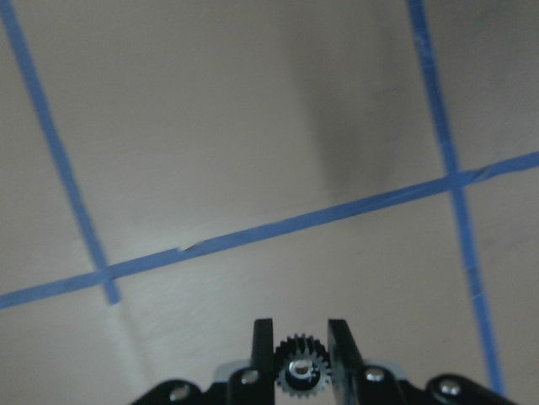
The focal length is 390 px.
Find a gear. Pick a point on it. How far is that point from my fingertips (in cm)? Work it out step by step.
Where the fingertips would meet: at (300, 343), depth: about 16.0 cm
Gear: at (301, 358), depth: about 13.2 cm
Forward = object depth - fingertip depth = 13.2 - 16.0 = -2.8 cm
Right of the fingertips: about -0.1 cm
Down from the fingertips: about -0.5 cm
Straight-line distance = sqrt(forward^2 + right^2 + down^2) = sqrt((-2.8)^2 + (-0.1)^2 + (-0.5)^2) = 2.8 cm
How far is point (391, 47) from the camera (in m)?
0.246
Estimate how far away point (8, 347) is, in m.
0.279
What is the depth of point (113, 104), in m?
0.250
